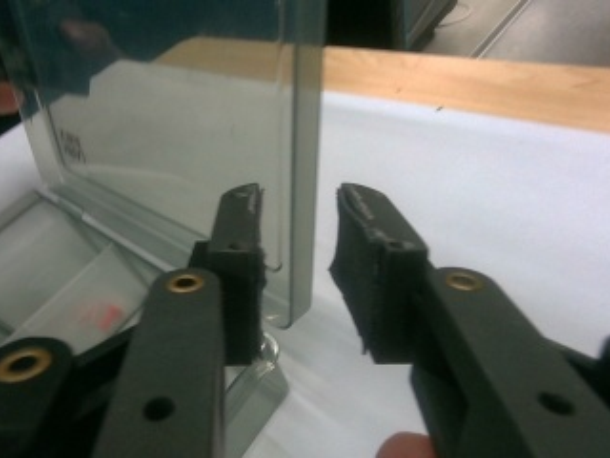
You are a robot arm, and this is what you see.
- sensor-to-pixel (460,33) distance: 177.7 centimetres
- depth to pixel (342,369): 16.9 centimetres
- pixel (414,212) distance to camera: 21.7 centimetres
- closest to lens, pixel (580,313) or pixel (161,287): pixel (161,287)
